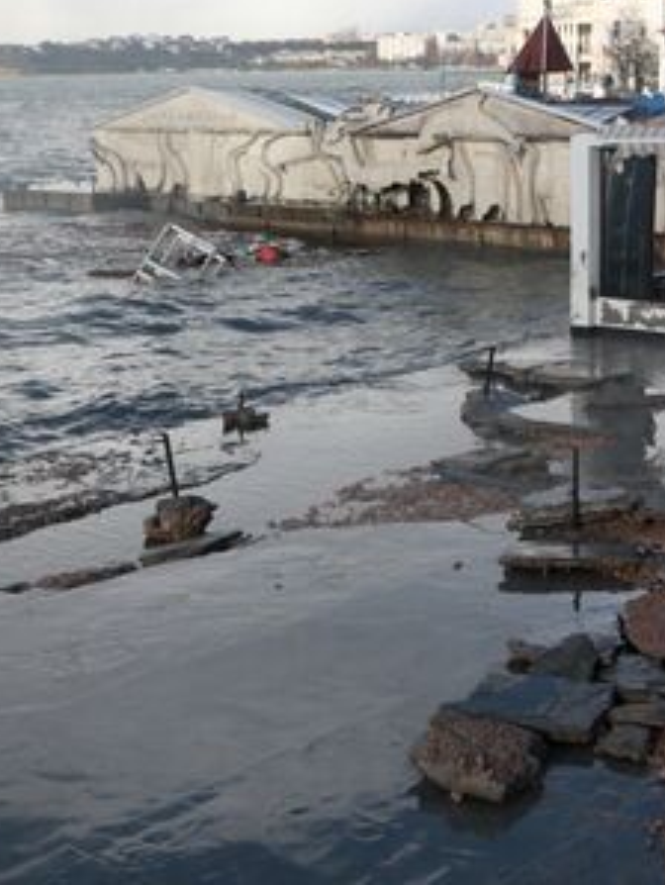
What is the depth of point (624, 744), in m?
9.719
